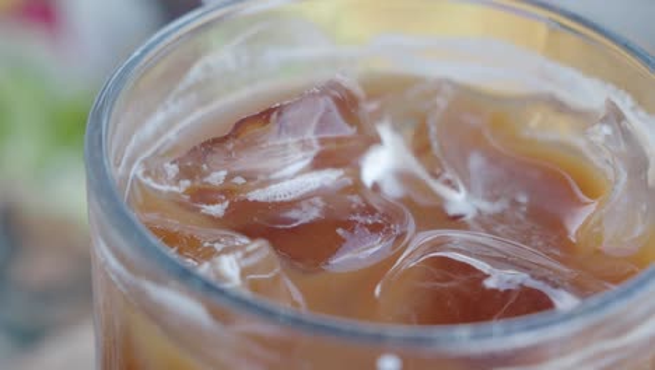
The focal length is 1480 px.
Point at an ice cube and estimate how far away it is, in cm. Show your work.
Location: (298, 182)
Endpoints: (192, 149), (410, 219)
Size in the image = √((410 - 192)² + (219 - 149)²) = 229 px
True size ≈ 3.0 cm
Distance = focal length · true size / size in the image = 1480 · 3.0 / 229 = 19.4 cm
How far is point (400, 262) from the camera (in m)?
0.18
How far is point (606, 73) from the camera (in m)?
0.20
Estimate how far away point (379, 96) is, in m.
0.22
